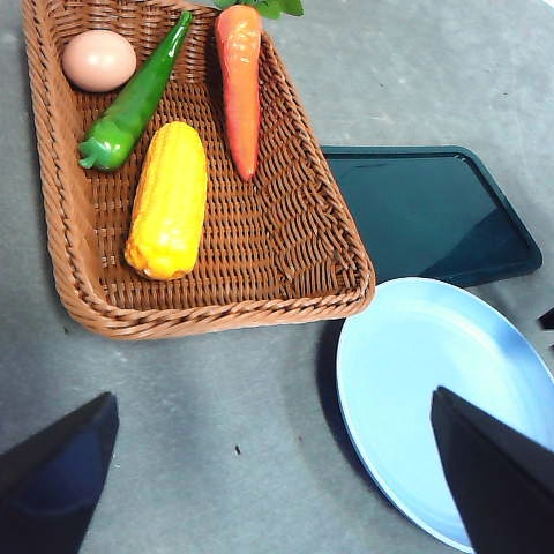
Break down the path from the hand to the green pepper into its three gripper-frame parts. (in centimetres)
10.7cm left / 5.4cm up / 30.0cm forward.
Identify whether the wicker basket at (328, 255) is left or right of the gripper in the image.
Right.
What's the along-axis gap between the gripper tips and the wicker basket? (in centimetres)
24.9cm.
